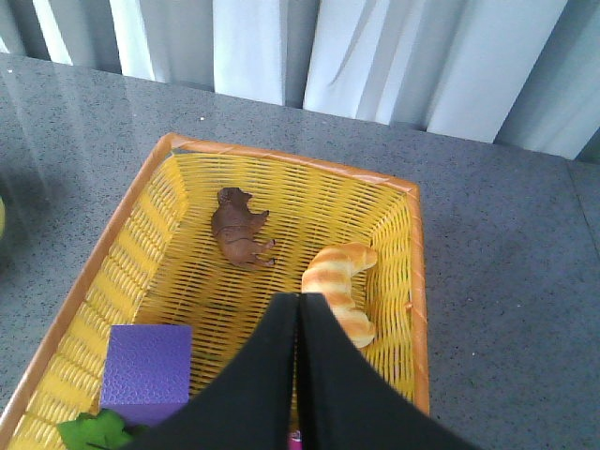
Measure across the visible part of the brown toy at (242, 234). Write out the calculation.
Real size ≈ 8.7 cm
Opposite edges: (235, 188), (248, 267)
Apparent size = √((248 − 235)² + (267 − 188)²) = 80 px
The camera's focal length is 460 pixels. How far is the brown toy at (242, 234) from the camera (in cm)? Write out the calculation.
Distance from the camera = focal length × real size ÷ apparent size = 460 × 8.7 ÷ 80 = 50.0 cm
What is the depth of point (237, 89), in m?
0.663
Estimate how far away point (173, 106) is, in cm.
64.1
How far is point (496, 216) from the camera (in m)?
0.582
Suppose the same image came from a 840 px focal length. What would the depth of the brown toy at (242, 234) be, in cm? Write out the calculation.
Distance from the camera = focal length × real size ÷ apparent size = 840 × 8.7 ÷ 80 = 91.3 cm
